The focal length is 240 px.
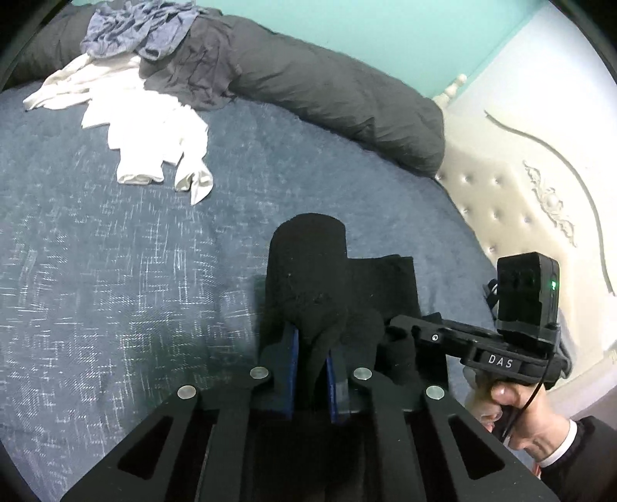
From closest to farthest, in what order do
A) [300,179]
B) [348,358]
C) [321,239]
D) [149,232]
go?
[348,358] < [321,239] < [149,232] < [300,179]

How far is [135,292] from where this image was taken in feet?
0.463

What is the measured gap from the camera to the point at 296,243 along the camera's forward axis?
0.141m

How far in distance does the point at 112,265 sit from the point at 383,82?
0.803 m

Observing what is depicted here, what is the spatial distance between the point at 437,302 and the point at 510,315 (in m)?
0.211

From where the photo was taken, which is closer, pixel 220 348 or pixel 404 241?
pixel 220 348

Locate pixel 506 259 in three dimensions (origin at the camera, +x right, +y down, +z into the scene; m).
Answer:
(0.212, -0.004, 0.192)

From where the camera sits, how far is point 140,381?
111 millimetres

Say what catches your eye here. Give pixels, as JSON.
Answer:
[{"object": "black garment", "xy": [339, 278]}, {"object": "bed", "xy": [96, 270]}]

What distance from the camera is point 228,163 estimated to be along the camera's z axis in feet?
0.946

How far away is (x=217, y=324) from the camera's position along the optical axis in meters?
0.169

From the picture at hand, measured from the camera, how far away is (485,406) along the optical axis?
0.160m

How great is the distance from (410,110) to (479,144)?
1.339ft

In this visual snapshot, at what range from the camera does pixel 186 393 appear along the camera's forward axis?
0.066m

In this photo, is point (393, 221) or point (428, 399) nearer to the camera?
point (428, 399)

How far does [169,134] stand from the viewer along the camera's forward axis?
0.763 ft

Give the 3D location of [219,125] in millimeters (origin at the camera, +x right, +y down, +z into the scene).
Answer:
(-151, -230, 328)
